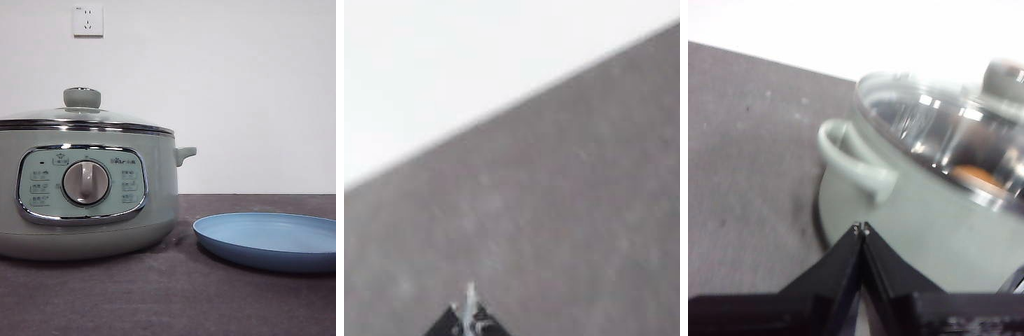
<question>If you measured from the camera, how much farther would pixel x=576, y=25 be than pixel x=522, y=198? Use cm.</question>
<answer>21.7</answer>
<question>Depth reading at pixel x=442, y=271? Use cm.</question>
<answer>50.1</answer>
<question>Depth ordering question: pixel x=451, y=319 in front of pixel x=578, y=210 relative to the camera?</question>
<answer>Yes.</answer>
